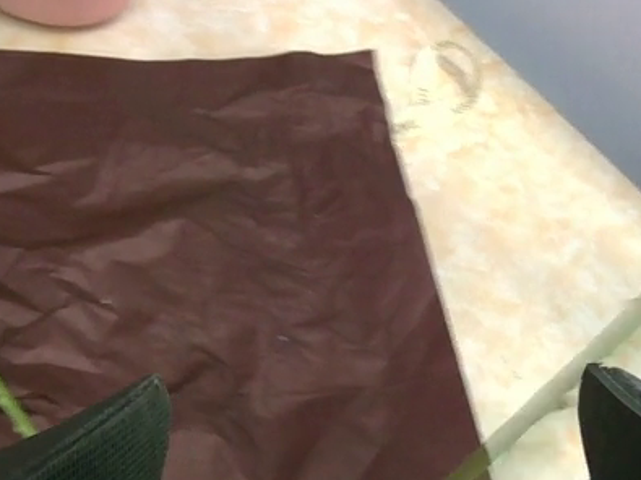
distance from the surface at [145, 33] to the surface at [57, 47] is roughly 7 cm
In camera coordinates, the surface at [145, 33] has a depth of 57 cm.
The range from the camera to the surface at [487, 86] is 68 cm.
